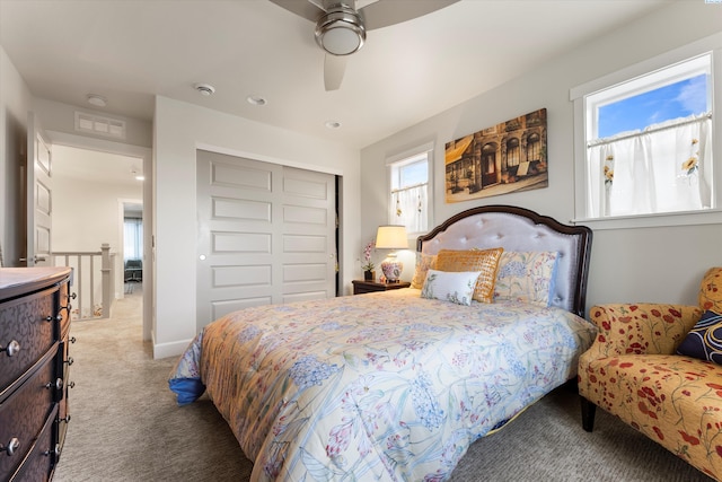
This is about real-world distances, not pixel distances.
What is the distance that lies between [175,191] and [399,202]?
2.57 m

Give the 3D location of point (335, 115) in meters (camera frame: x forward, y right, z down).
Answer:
(3.53, -0.29, -1.45)

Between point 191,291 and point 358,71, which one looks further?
point 191,291

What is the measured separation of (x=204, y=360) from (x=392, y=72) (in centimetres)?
266

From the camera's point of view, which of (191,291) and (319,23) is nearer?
(319,23)

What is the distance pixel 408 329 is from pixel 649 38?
252 centimetres

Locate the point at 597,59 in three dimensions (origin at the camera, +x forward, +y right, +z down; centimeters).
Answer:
(229, 177, -136)

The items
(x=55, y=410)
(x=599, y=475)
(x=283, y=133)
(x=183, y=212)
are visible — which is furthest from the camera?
(x=283, y=133)

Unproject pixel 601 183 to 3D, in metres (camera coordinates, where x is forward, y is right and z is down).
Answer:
(2.32, 1.83, -0.44)

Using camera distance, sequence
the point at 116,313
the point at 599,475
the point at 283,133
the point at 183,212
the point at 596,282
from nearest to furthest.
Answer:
1. the point at 599,475
2. the point at 596,282
3. the point at 183,212
4. the point at 283,133
5. the point at 116,313

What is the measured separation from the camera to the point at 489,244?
2.83 metres

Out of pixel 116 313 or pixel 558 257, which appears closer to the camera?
pixel 558 257

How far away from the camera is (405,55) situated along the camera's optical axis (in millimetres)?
2436

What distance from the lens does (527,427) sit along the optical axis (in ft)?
5.90

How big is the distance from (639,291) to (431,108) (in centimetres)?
249

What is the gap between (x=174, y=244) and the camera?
122 inches

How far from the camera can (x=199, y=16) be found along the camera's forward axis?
202cm

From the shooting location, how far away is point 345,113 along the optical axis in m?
3.47

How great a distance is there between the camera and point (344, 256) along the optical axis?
446 centimetres

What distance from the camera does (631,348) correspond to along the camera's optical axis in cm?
171

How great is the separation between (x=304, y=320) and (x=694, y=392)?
176 centimetres

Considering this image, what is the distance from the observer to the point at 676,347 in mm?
1672

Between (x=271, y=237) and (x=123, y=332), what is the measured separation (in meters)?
2.39
